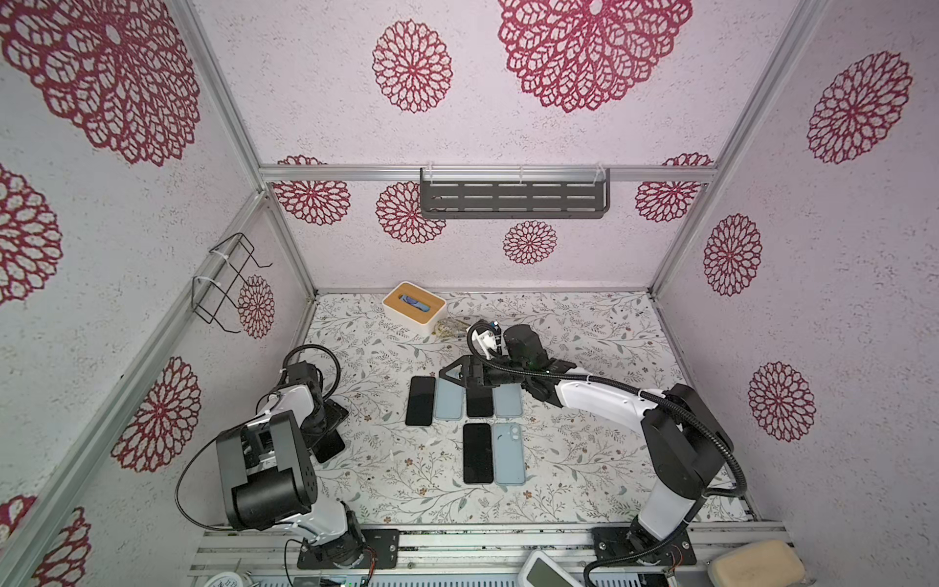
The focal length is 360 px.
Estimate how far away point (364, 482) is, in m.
0.84
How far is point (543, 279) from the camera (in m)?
1.26
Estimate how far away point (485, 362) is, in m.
0.76
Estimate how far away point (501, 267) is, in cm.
122.6
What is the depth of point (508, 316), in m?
1.17
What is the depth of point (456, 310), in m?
1.19
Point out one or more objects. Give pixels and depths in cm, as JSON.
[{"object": "black phone with screen", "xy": [479, 464], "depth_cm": 86.3}, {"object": "black phone", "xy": [421, 404], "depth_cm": 96.3}, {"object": "black wire rack", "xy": [209, 295], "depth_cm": 73.9}, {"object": "white tissue box wooden lid", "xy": [408, 306], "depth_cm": 112.1}]
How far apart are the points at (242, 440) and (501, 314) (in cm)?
83.2
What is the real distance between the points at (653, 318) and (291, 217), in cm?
115.3
